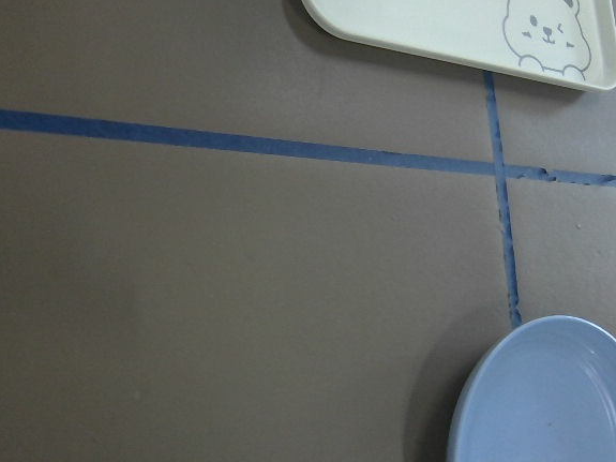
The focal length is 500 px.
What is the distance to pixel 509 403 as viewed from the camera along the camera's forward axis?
0.33m

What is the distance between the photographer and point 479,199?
1.185ft

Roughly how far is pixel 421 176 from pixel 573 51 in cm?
21.0

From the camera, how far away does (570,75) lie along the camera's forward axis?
42.3cm

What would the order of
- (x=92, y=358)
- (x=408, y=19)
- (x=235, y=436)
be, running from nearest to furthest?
(x=92, y=358) < (x=235, y=436) < (x=408, y=19)

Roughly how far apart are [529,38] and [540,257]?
0.18 meters

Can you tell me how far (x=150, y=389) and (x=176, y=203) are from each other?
3.83 inches

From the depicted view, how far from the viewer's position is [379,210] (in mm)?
324

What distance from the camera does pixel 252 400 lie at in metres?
0.27

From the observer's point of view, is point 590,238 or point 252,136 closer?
point 252,136

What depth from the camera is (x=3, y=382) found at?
0.22 meters

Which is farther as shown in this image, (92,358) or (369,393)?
(369,393)

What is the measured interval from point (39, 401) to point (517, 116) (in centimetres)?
37.2

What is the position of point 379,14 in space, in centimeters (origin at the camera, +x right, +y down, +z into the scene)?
(4.9, -14.9, 34.6)

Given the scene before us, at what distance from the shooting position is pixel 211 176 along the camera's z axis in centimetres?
28.0

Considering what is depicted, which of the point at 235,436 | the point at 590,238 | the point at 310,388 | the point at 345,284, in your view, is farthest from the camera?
the point at 590,238

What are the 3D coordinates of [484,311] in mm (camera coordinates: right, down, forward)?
(123, 56, 346)

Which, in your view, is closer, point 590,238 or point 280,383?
point 280,383

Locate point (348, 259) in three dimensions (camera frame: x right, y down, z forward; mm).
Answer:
(25, 18, 308)

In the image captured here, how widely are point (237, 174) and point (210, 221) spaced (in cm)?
3.2

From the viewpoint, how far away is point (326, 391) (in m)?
0.29

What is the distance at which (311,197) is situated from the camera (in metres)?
0.30

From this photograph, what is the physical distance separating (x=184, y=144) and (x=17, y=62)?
89 millimetres
